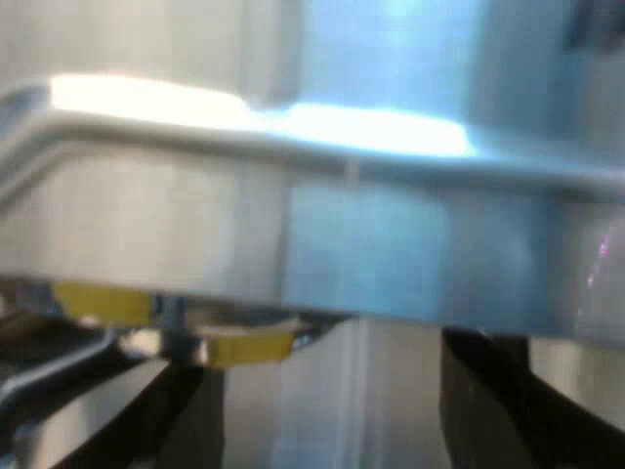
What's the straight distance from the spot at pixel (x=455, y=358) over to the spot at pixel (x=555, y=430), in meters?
Approx. 0.028m.
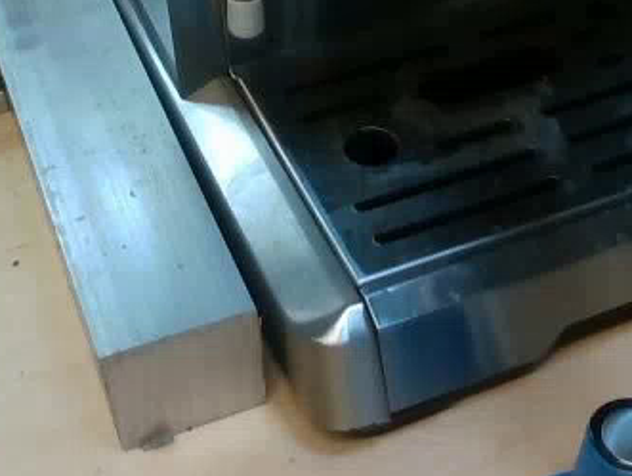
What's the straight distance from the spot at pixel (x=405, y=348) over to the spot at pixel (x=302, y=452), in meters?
Approx. 0.054m.
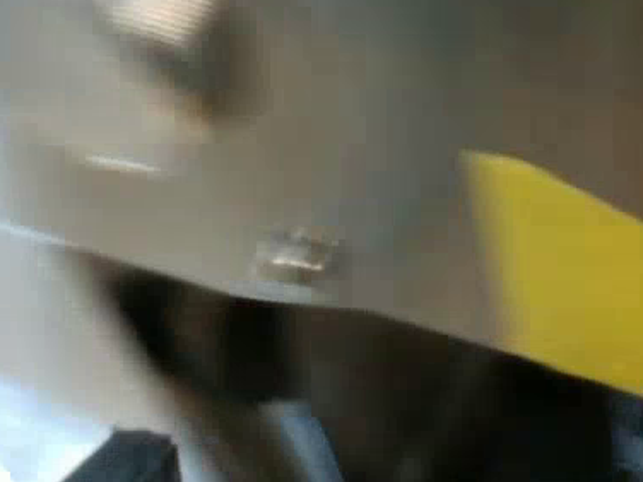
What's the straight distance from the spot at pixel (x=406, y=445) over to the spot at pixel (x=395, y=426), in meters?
Approx. 0.013m.
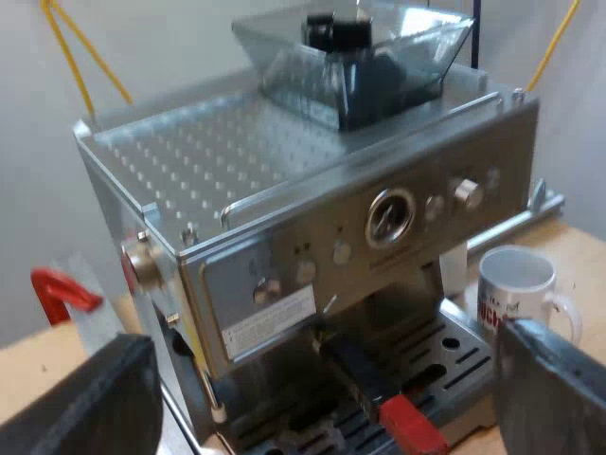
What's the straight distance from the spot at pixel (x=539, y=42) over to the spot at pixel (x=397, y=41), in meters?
Approx. 1.217m.
